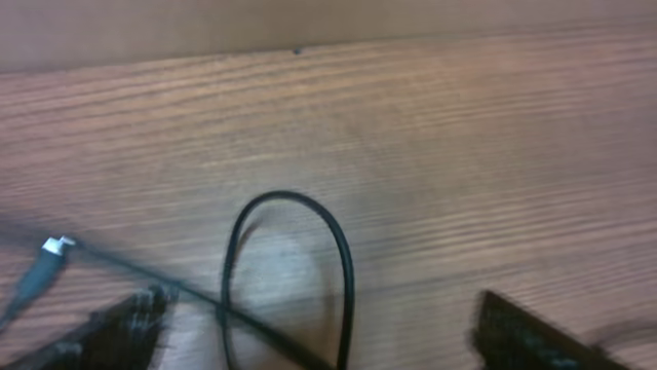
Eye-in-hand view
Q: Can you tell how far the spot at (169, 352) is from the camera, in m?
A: 0.161 meters
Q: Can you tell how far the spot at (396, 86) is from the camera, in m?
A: 0.226 meters
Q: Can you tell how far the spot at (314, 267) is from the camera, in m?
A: 0.180 meters
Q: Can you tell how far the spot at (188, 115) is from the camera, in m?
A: 0.207 meters
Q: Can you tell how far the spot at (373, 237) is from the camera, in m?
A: 0.188 meters
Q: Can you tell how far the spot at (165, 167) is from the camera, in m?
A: 0.194 meters
